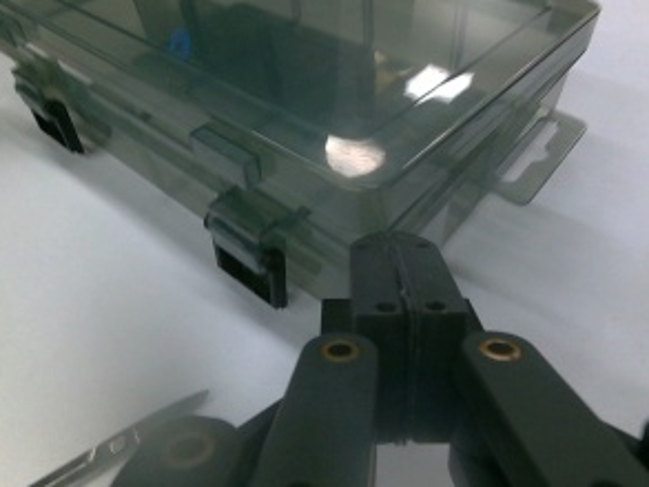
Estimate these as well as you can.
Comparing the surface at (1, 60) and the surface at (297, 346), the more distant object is the surface at (1, 60).
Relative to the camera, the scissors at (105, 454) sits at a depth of 128 millimeters.
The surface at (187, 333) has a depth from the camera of 149 millimeters.
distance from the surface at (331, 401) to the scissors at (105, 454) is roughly 97 millimeters
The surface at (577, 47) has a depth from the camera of 159 millimeters.
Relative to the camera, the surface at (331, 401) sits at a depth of 59 millimeters.
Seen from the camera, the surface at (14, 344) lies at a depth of 152 millimeters.
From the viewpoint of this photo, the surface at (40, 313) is 158 millimeters away.
